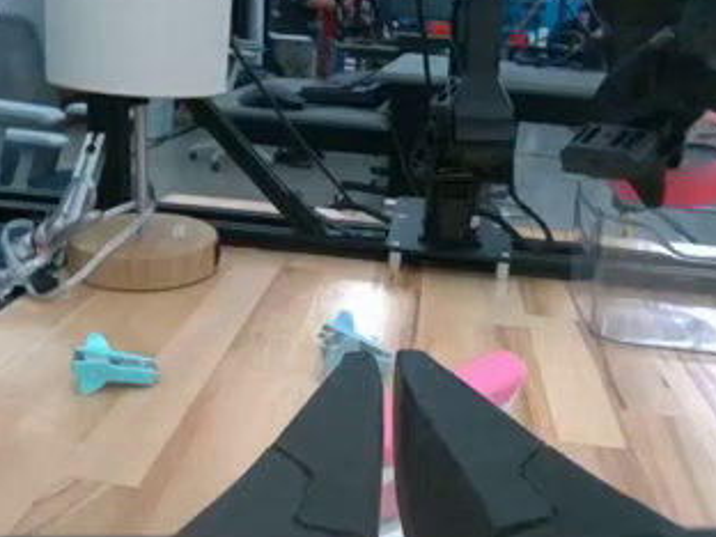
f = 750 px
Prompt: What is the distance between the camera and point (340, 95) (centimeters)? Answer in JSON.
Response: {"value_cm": 139.6}

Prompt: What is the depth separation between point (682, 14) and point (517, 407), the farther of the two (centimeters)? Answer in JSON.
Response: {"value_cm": 7.0}

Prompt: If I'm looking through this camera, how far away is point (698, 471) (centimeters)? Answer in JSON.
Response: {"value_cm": 45.0}

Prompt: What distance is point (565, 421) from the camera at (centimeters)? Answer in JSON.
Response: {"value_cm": 49.4}

